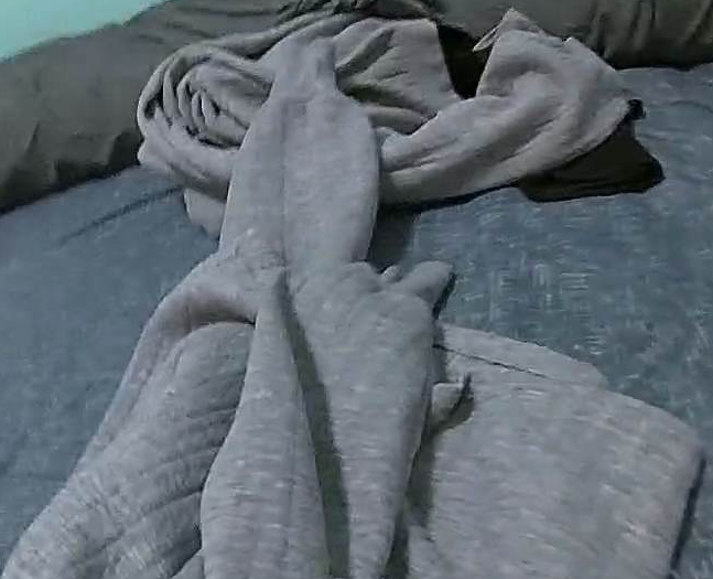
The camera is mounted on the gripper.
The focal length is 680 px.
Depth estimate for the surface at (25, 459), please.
419 mm
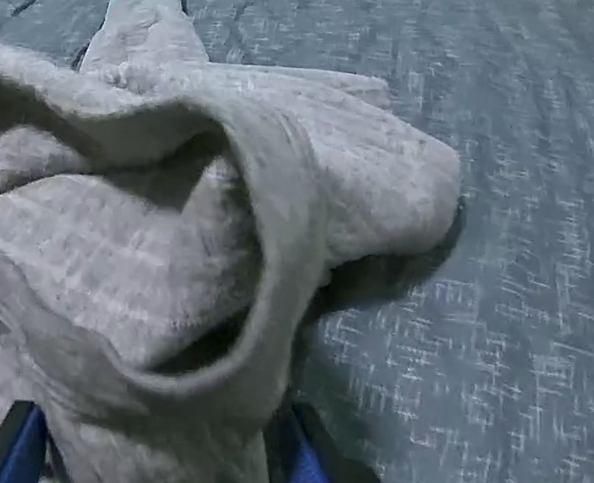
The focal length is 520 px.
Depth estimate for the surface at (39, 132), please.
171 mm
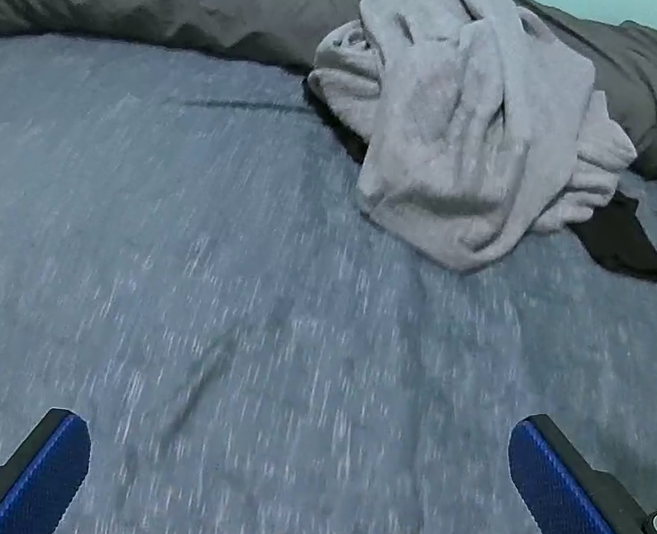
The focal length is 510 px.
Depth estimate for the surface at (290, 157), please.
532 mm
